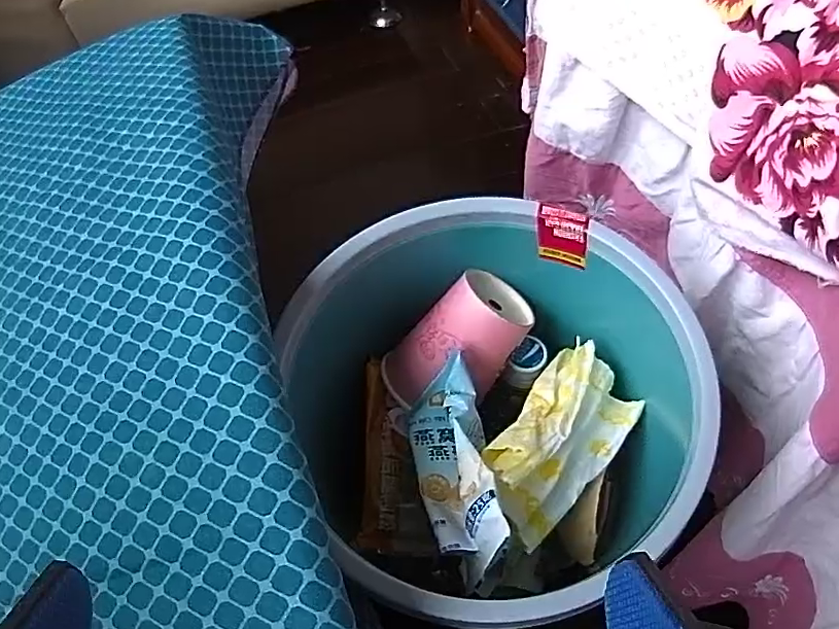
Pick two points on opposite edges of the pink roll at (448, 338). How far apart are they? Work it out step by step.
Actual span ≈ 6.1 cm
Opposite edges: (423, 315), (495, 381)
Span in pixels = √((495 − 423)² + (381 − 315)²) = 98 px
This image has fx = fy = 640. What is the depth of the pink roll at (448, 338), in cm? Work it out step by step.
Distance = focal length × actual span ÷ span in pixels = 640 × 6.1 ÷ 98 = 39.8 cm
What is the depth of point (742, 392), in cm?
41.0
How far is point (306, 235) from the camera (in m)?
1.015
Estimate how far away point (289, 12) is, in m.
1.203
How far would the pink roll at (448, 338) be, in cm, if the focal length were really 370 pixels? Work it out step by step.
Distance = focal length × actual span ÷ span in pixels = 370 × 6.1 ÷ 98 = 23.0 cm
